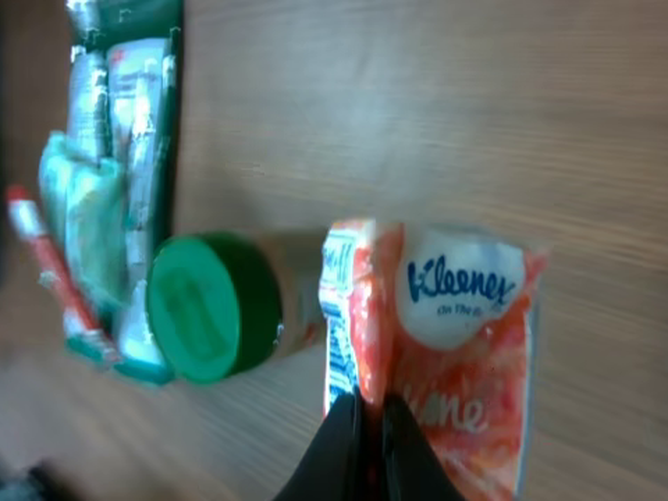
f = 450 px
[request] Judging by depth only, is the point at x=546, y=223 nearer to the viewer than the point at x=9, y=244?
[reply] Yes.
[request] Let me know the depth of the point at x=479, y=54. Reply in plain English.
[reply] 20 centimeters or so.
[request] Report the point-to-point distance between the point at x=9, y=244 and the point at x=201, y=203. Reply in plain English.
[reply] About 33 centimeters apart.
